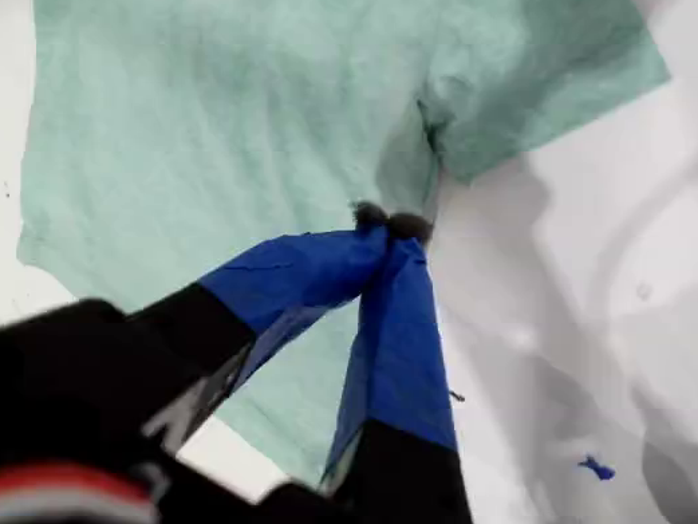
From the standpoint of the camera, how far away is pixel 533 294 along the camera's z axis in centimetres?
26.5

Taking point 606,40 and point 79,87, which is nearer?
point 606,40

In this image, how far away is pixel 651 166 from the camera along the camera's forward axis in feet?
0.758

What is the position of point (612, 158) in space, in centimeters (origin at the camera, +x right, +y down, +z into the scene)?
(9.5, -3.7, 23.6)

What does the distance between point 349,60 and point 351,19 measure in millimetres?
16

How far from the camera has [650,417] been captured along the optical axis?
0.835ft

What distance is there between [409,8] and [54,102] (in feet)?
0.773

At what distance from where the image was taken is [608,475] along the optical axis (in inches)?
10.60

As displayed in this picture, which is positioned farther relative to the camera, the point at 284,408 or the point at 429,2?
the point at 284,408

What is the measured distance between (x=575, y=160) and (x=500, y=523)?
0.566ft

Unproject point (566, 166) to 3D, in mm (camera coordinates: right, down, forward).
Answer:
(81, -36, 245)

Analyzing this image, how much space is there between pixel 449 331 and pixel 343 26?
13.6 cm

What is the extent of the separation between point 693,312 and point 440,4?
148mm

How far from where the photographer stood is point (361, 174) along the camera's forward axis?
0.934 ft

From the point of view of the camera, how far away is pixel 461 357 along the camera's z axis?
0.950 feet

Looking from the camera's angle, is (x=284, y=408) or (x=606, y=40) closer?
(x=606, y=40)

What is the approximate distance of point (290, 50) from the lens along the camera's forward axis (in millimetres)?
285

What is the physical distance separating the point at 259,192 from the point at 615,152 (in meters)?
0.161

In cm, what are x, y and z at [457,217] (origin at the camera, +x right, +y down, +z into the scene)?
(4.5, -1.8, 27.2)

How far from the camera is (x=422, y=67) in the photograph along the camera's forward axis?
0.852ft

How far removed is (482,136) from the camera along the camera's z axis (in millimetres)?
255
